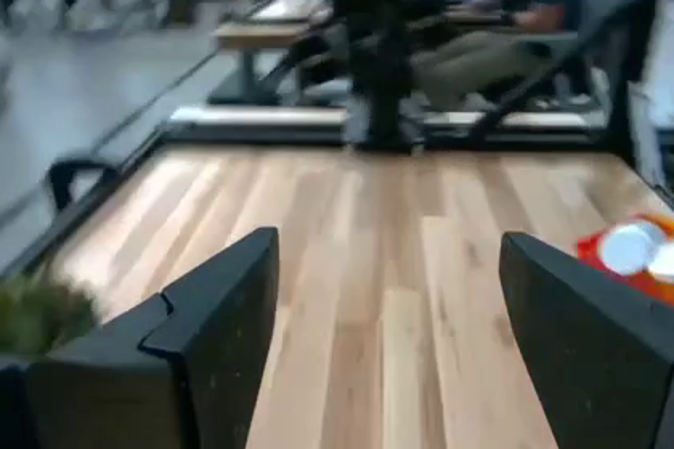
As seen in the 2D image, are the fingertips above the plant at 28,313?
Yes.
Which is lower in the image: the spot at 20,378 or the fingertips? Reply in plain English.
In the image, the spot at 20,378 appears lower than the fingertips.
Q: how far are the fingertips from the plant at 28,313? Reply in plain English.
About 0.326 meters.
